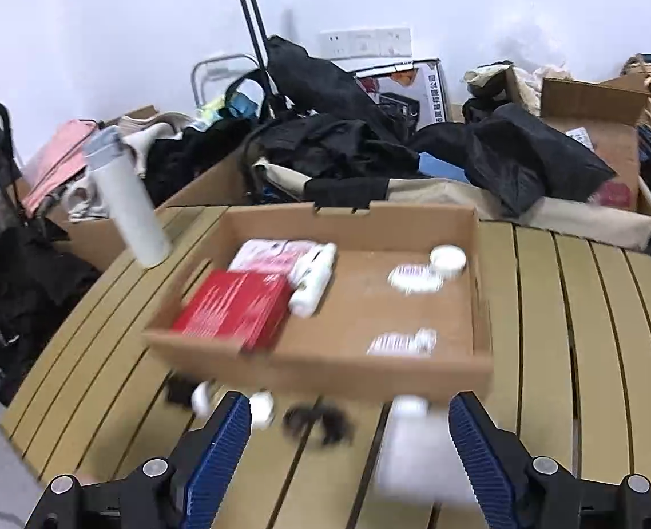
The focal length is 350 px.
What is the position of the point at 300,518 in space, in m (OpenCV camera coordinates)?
(-0.022, 0.189, 0.214)

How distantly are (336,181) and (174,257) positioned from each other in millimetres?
297

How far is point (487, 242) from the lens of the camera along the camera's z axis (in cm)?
41.9

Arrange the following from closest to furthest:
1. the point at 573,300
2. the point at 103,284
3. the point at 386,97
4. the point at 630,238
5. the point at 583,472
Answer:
the point at 583,472, the point at 573,300, the point at 630,238, the point at 103,284, the point at 386,97

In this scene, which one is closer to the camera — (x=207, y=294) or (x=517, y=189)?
(x=207, y=294)

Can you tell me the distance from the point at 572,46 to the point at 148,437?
1.10 meters

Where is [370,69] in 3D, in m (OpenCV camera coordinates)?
(0.103, -0.494, 0.785)

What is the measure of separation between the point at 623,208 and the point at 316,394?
1.982ft

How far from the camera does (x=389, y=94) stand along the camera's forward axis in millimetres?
807

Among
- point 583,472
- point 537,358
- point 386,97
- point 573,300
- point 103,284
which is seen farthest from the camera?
point 386,97

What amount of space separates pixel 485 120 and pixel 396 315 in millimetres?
308

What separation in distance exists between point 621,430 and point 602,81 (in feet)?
2.79

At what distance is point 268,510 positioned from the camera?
0.22m

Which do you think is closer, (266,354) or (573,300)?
(266,354)

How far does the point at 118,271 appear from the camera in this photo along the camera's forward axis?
53.1 centimetres

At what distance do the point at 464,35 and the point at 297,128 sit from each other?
51.2 centimetres

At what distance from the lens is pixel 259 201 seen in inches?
27.96

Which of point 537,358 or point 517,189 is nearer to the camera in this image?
point 537,358

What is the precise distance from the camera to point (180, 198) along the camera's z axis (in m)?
0.69

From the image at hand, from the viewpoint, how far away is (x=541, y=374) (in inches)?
10.59

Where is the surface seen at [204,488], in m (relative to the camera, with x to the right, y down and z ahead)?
(-0.031, 0.053, 0.070)

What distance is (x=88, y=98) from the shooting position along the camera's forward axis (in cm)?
119.2

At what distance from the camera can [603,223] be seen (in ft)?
1.33
